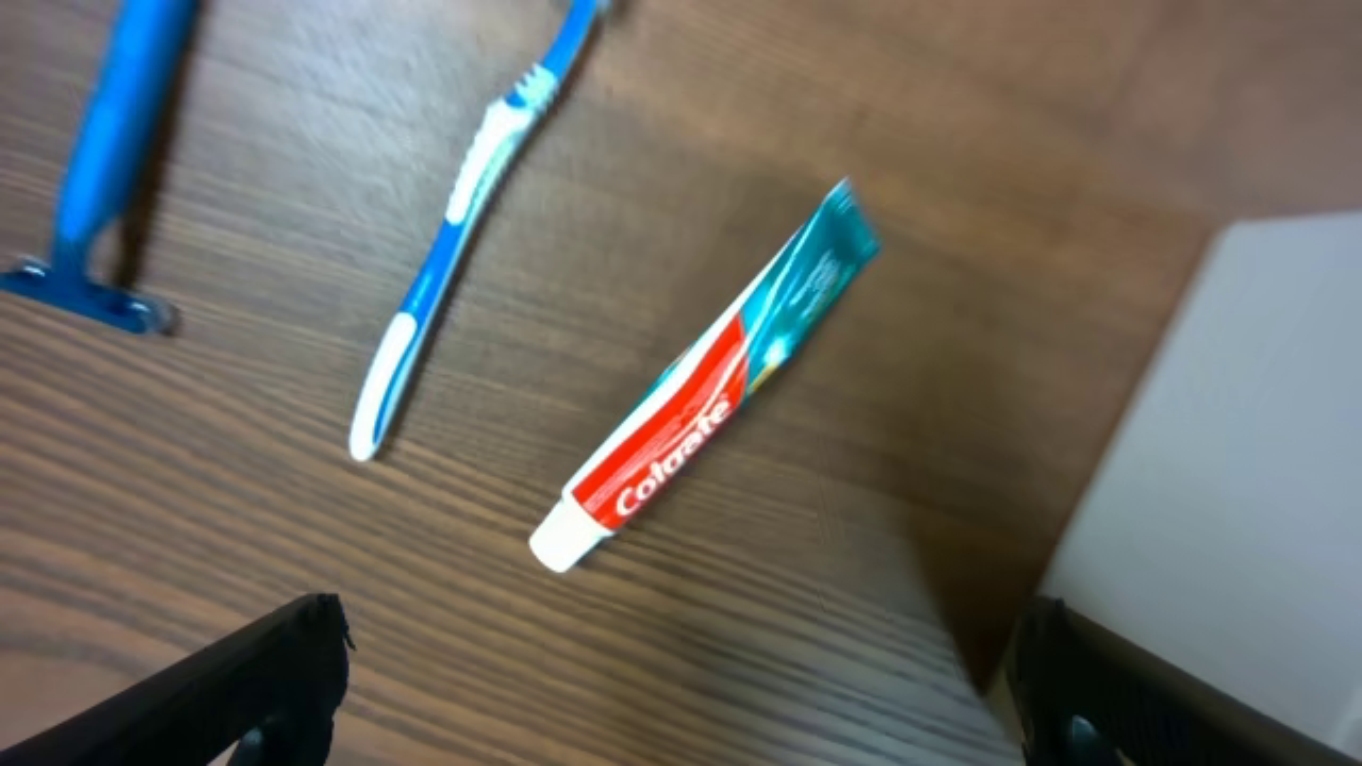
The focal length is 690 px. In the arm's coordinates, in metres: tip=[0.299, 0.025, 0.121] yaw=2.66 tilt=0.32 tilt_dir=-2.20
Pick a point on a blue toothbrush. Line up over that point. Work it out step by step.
Blue toothbrush: pixel (460, 235)
Spot straight below the gripper: (660, 449)
Offset right in the image ≈ -0.058 m
Offset up in the image ≈ 0.062 m
Image right, in the arm's axes = (cos(yaw), sin(yaw)) = (cos(2.66), sin(2.66)) = (-0.886, 0.463)
Image up, in the arm's axes = (-sin(yaw), cos(yaw)) = (-0.463, -0.886)
Move = offset right * image right + offset up * image up = -0.058 * (-0.886, 0.463) + 0.062 * (-0.463, -0.886) = (0.023, -0.082) m
Target = tip + move = (0.299, 0.025) + (0.023, -0.082) = (0.322, -0.057) m
Distance to move = sqrt(0.023^2 + (-0.082)^2) = 0.085 m
Already lined up (within 0.02 m)? 0.085 >= 0.02, so no
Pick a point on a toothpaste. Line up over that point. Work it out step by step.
Toothpaste: pixel (703, 415)
Spot straight below the gripper: (660, 449)
Offset right in the image ≈ 0.013 m
Offset up in the image ≈ 0.010 m
Image right, in the arm's axes = (cos(yaw), sin(yaw)) = (cos(2.66), sin(2.66)) = (-0.886, 0.463)
Image up, in the arm's axes = (-sin(yaw), cos(yaw)) = (-0.463, -0.886)
Move = offset right * image right + offset up * image up = 0.013 * (-0.886, 0.463) + 0.010 * (-0.463, -0.886) = (-0.016, -0.003) m
Target = tip + move = (0.299, 0.025) + (-0.016, -0.003) = (0.283, 0.022) m
Distance to move = sqrt((-0.016)^2 + (-0.003)^2) = 0.016 m
Already lined up (within 0.02 m)? 0.016 < 0.02, so yes
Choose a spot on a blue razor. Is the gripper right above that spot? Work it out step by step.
Blue razor: pixel (107, 173)
Spot straight below the gripper: (660, 449)
Offset right in the image ≈ -0.153 m
Offset up in the image ≈ 0.077 m
Image right, in the arm's axes = (cos(yaw), sin(yaw)) = (cos(2.66), sin(2.66)) = (-0.886, 0.463)
Image up, in the arm's axes = (-sin(yaw), cos(yaw)) = (-0.463, -0.886)
Move = offset right * image right + offset up * image up = -0.153 * (-0.886, 0.463) + 0.077 * (-0.463, -0.886) = (0.100, -0.139) m
Target = tip + move = (0.299, 0.025) + (0.100, -0.139) = (0.399, -0.114) m
Distance to move = sqrt(0.100^2 + (-0.139)^2) = 0.171 m
Lined up (within 0.02 m)? 0.171 >= 0.02, so no
